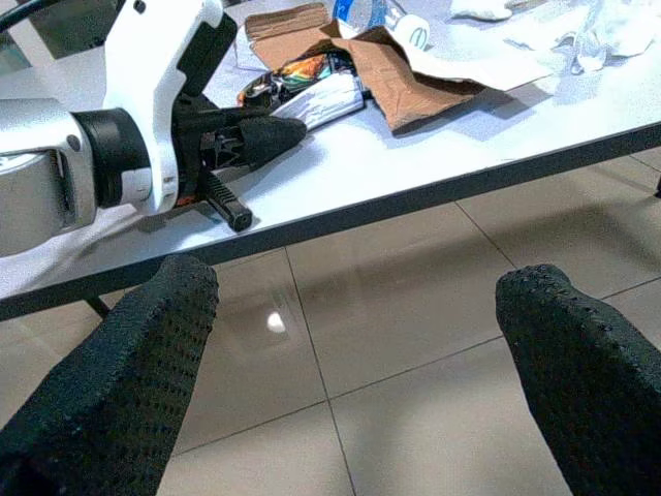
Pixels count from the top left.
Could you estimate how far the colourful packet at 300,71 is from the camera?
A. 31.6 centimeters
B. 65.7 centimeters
A
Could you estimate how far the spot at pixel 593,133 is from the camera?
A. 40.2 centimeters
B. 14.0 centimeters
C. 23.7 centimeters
C
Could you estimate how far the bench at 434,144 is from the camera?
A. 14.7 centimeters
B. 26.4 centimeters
B
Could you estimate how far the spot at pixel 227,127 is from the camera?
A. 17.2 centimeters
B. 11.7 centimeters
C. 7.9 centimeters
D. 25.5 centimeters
D
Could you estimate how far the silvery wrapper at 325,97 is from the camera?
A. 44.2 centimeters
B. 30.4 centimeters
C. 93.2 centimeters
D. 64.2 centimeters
B
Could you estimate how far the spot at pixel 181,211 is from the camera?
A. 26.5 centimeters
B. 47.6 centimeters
A
